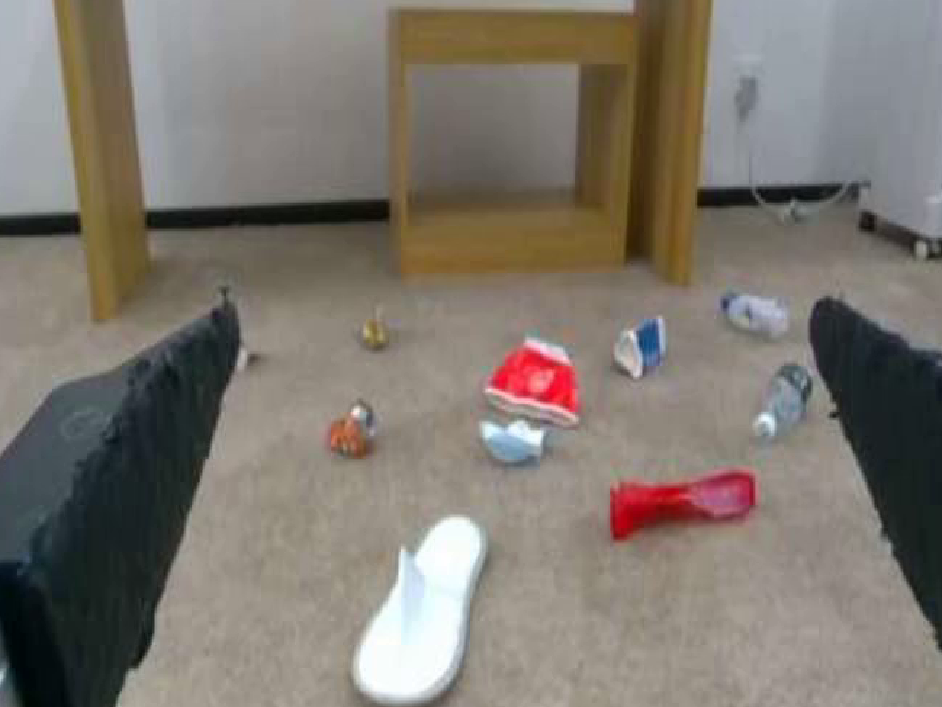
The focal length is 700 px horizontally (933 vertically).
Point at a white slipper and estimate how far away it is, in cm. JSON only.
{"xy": [410, 652], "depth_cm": 69.5}
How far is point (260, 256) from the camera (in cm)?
184.2
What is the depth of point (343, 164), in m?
2.077
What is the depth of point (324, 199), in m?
2.088
